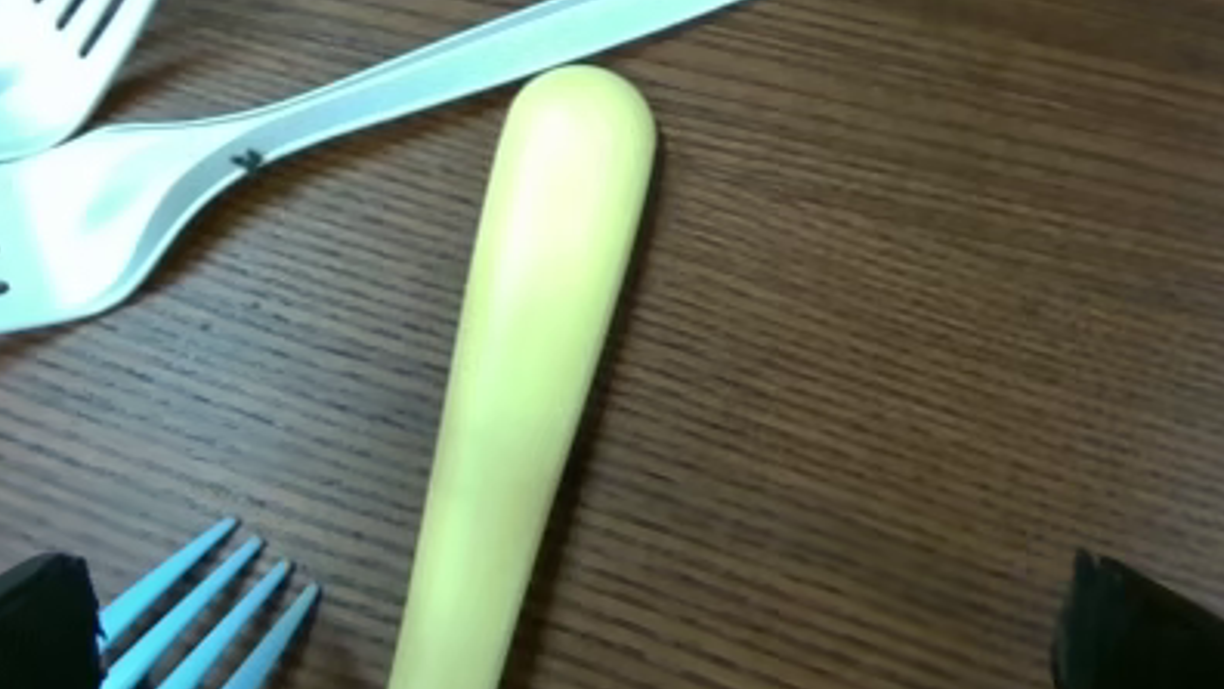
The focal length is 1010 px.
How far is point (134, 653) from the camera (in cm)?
12.4
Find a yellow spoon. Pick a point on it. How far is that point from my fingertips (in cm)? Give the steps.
Where the fingertips would meet: pixel (572, 605), depth: about 9.5 cm
Yellow spoon: pixel (576, 143), depth: about 14.7 cm
Ahead = object depth - fingertip depth = 14.7 - 9.5 = 5.2 cm
Right of the fingertips: about 0.0 cm
Down from the fingertips: about -4.9 cm
Straight-line distance = sqrt(ahead^2 + right^2 + down^2) = sqrt(5.2^2 + 0.0^2 + (-4.9)^2) = 7.1 cm
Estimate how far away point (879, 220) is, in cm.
15.1
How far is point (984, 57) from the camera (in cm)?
16.0
